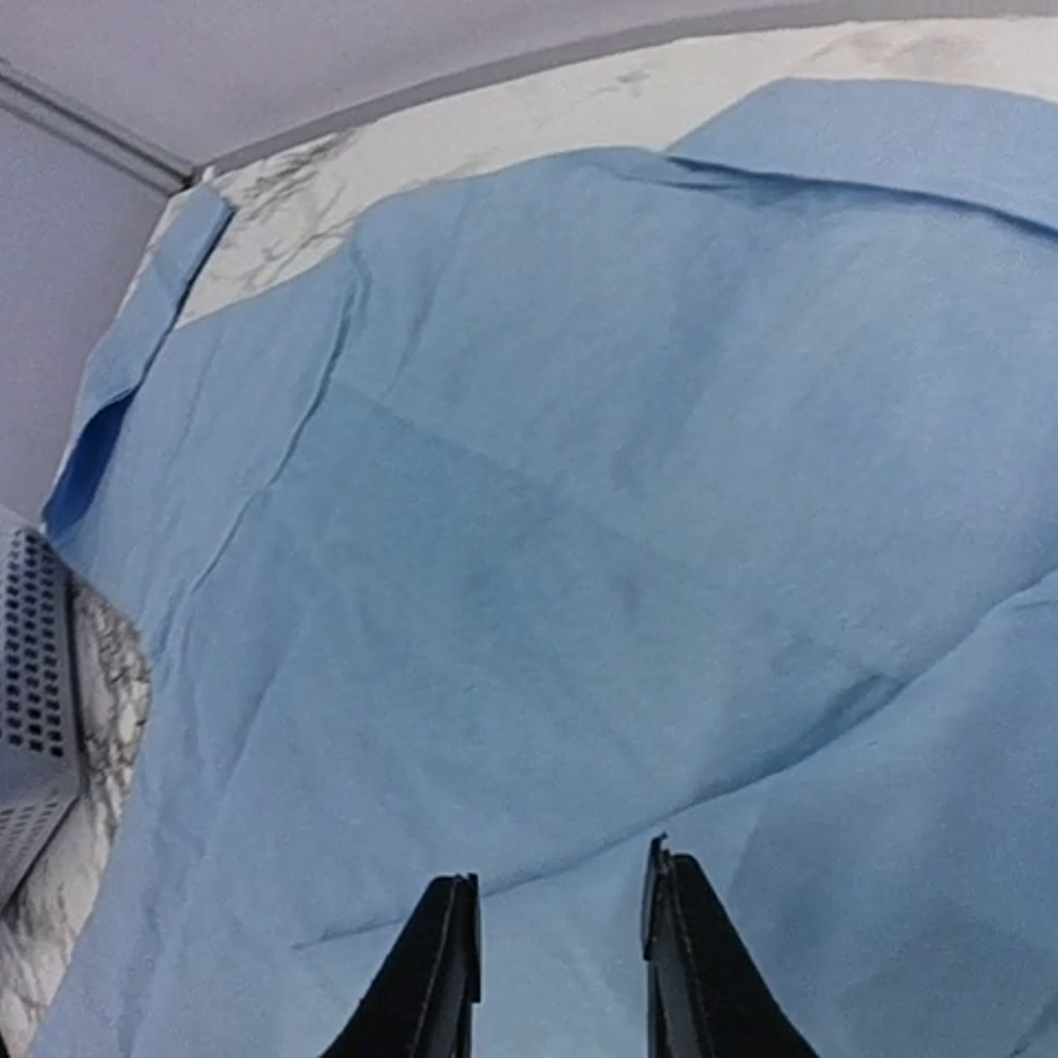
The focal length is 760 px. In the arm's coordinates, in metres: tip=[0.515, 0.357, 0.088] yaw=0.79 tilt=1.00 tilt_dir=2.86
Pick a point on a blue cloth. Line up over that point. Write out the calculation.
Blue cloth: pixel (759, 490)
Spot straight below the gripper: (723, 868)
Gap right in the image ≈ 0.012 m
Gap up in the image ≈ 0.083 m
Image right, in the arm's axes = (cos(yaw), sin(yaw)) = (cos(0.79), sin(0.79)) = (0.704, 0.710)
Image up, in the arm's axes = (-sin(yaw), cos(yaw)) = (-0.710, 0.704)
Move = gap right * image right + gap up * image up = 0.012 * (0.704, 0.710) + 0.083 * (-0.710, 0.704) = (-0.050, 0.067) m
Goal = tip + move = (0.515, 0.357) + (-0.050, 0.067) = (0.465, 0.424) m
Distance to move = sqrt((-0.050)^2 + 0.067^2) = 0.084 m
Lined up already (within 0.02 m)? 0.084 >= 0.02, so no
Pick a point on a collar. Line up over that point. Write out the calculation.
Collar: pixel (1043, 164)
Spot straight below the gripper: (723, 868)
Gap right in the image ≈ 0.101 m
Gap up in the image ≈ 0.134 m
Image right, in the arm's axes = (cos(yaw), sin(yaw)) = (cos(0.79), sin(0.79)) = (0.704, 0.710)
Image up, in the arm's axes = (-sin(yaw), cos(yaw)) = (-0.710, 0.704)
Move = gap right * image right + gap up * image up = 0.101 * (0.704, 0.710) + 0.134 * (-0.710, 0.704) = (-0.024, 0.166) m
Goal = tip + move = (0.515, 0.357) + (-0.024, 0.166) = (0.491, 0.523) m
Distance to move = sqrt((-0.024)^2 + 0.166^2) = 0.168 m
Lined up already (within 0.02 m)? 0.168 >= 0.02, so no
